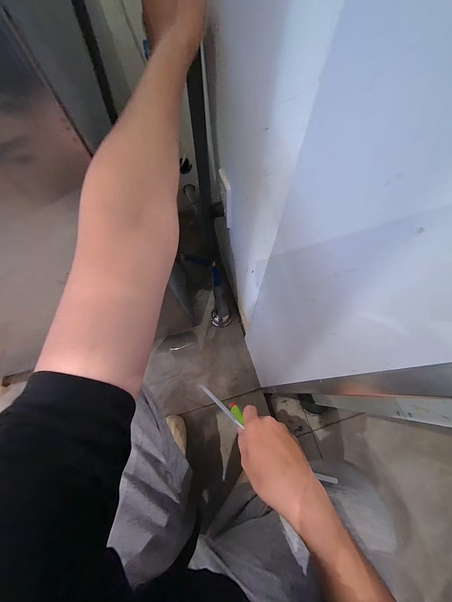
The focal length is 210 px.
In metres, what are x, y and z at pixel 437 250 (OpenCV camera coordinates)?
(0.474, -0.114, 0.466)

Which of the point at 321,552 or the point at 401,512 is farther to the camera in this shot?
the point at 401,512

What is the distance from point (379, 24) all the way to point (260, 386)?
0.949m

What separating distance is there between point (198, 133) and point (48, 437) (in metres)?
0.593

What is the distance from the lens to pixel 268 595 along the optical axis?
0.984 feet

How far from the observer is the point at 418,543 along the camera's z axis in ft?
1.840

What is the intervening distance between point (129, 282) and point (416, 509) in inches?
38.04

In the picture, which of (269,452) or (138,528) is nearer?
(269,452)

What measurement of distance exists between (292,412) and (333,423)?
13.4 centimetres

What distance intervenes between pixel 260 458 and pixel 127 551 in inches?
10.17

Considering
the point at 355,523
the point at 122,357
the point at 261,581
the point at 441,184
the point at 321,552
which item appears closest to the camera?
the point at 122,357

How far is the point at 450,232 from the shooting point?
0.441 metres

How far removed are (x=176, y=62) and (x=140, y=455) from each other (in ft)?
1.910

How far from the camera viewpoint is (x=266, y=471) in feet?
0.842

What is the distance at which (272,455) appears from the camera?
264 mm

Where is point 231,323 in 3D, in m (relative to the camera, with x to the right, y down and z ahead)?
(0.023, 0.087, 0.817)

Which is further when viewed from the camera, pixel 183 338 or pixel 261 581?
pixel 183 338

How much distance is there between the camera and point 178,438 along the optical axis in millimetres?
622

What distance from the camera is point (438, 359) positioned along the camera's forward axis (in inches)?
16.53

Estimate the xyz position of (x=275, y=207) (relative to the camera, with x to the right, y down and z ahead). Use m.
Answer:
(0.153, -0.290, 0.644)

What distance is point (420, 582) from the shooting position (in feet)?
1.748

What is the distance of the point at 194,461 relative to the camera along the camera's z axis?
64.3 centimetres

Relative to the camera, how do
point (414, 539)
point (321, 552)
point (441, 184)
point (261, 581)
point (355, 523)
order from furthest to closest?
1. point (414, 539)
2. point (441, 184)
3. point (261, 581)
4. point (355, 523)
5. point (321, 552)
